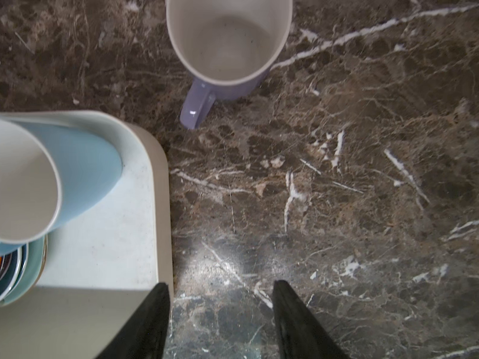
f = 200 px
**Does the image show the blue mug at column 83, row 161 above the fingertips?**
Yes.

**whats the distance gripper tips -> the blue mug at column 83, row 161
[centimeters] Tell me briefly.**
Approximately 14.4 cm.

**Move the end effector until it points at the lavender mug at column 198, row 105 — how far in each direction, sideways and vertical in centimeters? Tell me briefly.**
1.6 cm to the left and 6.4 cm up should do it.

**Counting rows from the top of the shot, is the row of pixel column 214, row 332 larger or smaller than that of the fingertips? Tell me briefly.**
The row number is larger for pixel column 214, row 332.

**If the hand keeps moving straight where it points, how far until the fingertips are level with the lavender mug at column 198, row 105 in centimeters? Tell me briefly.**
Around 10.6 cm forward.

